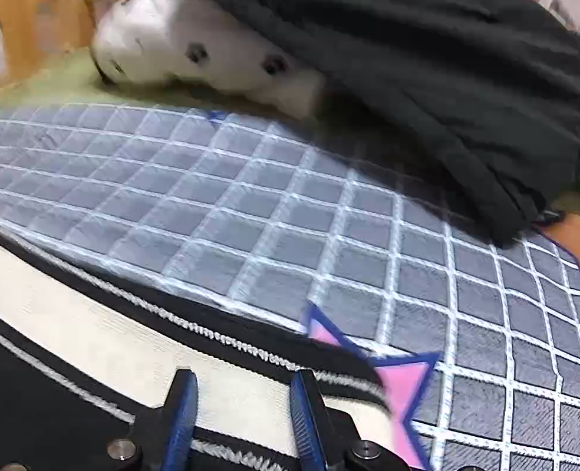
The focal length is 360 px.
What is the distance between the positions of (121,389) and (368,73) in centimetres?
29.6

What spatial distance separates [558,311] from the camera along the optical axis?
23.5 cm

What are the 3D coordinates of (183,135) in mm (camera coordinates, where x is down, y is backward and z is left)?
(-103, -347, 104)

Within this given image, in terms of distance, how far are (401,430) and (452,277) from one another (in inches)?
4.98

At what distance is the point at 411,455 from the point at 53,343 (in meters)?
0.17

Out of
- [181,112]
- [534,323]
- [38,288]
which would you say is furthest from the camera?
[181,112]

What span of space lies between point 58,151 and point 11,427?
339 millimetres

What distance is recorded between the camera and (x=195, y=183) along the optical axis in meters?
0.30

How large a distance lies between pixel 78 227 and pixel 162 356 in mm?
181

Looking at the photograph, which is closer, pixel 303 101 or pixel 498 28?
pixel 498 28

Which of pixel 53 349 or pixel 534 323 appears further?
pixel 534 323

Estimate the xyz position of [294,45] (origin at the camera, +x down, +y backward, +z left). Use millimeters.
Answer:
(-177, -305, -9)

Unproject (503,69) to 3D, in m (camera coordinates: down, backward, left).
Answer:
(-0.157, -0.266, -0.196)

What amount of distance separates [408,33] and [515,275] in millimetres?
224

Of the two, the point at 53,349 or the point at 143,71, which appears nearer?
the point at 53,349

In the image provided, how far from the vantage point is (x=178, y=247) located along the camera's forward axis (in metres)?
0.24

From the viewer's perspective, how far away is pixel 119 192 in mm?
282

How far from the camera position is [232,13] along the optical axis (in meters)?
0.32

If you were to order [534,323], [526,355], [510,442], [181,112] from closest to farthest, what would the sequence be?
1. [510,442]
2. [526,355]
3. [534,323]
4. [181,112]

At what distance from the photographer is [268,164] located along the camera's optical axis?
1.075 feet

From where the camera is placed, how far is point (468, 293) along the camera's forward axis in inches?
9.20

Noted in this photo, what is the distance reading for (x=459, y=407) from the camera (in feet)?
0.54

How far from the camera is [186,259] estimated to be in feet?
0.75
